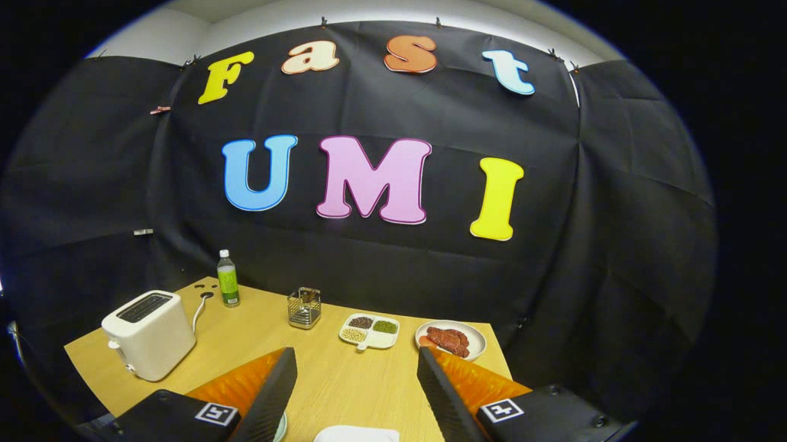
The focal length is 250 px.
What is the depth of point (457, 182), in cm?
70.5
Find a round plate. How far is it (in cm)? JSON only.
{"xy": [442, 324], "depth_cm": 68.4}
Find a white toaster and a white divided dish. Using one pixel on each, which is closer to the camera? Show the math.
White toaster: pixel (164, 335), depth ≈ 39.2 cm
White divided dish: pixel (378, 339), depth ≈ 63.3 cm
Depths: 39.2 < 63.3
Closer to the camera: white toaster
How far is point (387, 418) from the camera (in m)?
0.375
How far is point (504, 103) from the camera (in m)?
0.584
